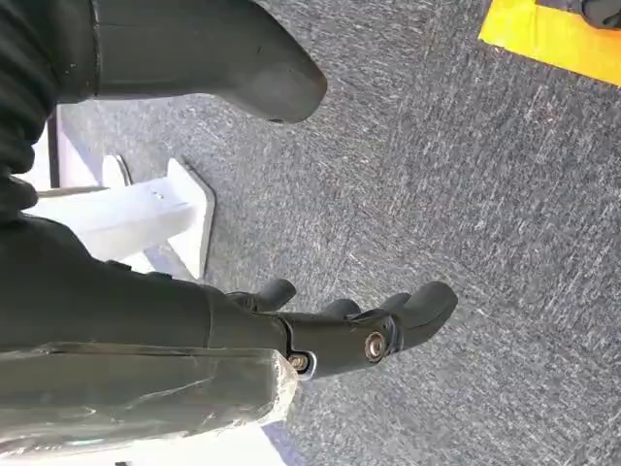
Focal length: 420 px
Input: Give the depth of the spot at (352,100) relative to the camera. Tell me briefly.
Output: Depth: 80.3 centimeters.
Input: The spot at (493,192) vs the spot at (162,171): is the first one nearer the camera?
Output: Yes.
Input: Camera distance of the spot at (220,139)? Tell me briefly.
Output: Looks like 117.7 centimeters.
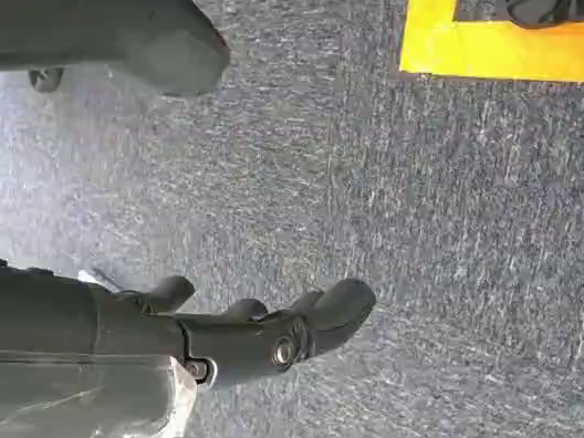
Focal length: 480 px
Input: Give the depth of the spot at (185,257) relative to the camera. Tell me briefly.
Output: Depth: 102.6 centimeters.
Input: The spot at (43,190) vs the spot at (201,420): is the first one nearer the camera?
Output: No.
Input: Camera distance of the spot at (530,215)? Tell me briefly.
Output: Looks like 59.4 centimeters.
